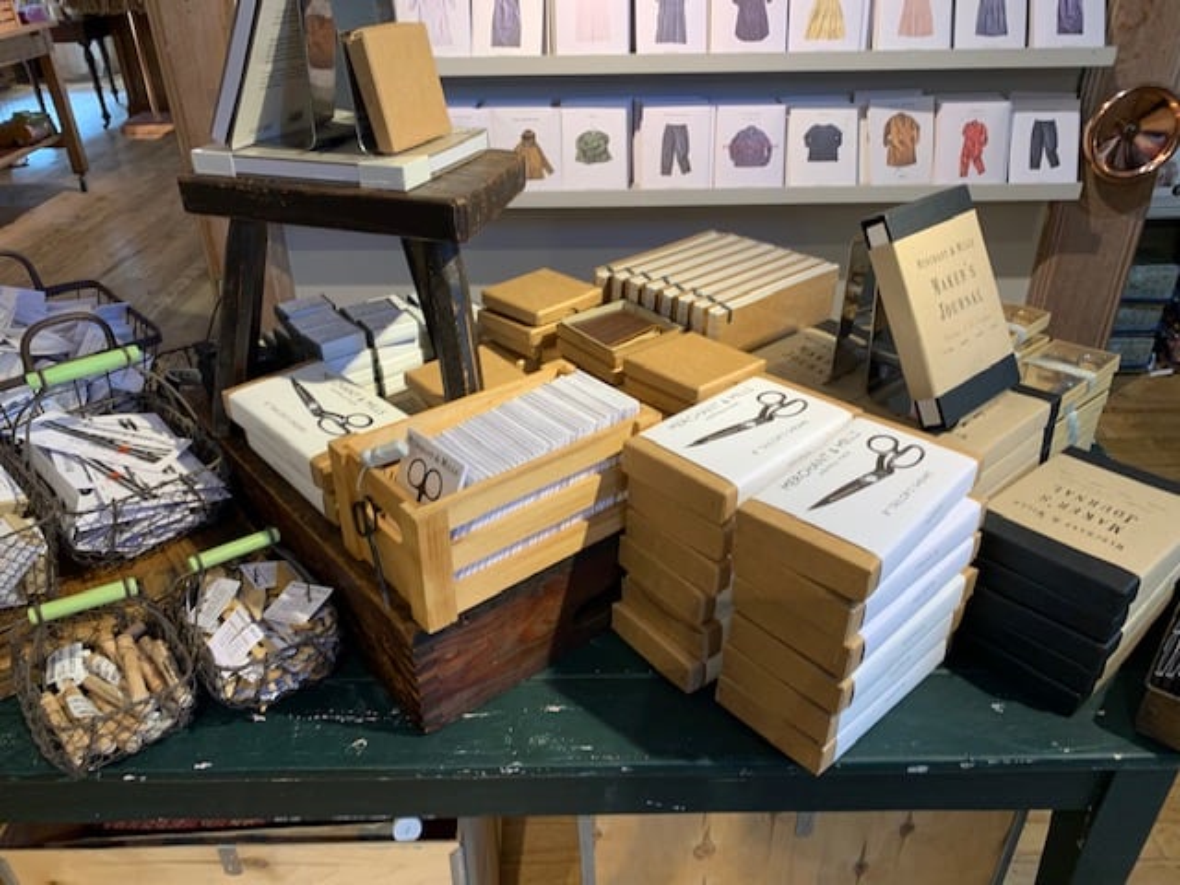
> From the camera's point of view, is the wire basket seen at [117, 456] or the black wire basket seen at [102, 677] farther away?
the wire basket
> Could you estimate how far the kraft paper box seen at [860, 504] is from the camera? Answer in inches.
40.6 in
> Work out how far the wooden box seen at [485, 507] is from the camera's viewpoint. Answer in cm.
104.8 cm
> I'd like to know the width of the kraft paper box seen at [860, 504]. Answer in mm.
117 mm
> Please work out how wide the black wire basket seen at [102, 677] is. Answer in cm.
15.6 cm
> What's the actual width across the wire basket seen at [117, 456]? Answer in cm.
20.7 cm
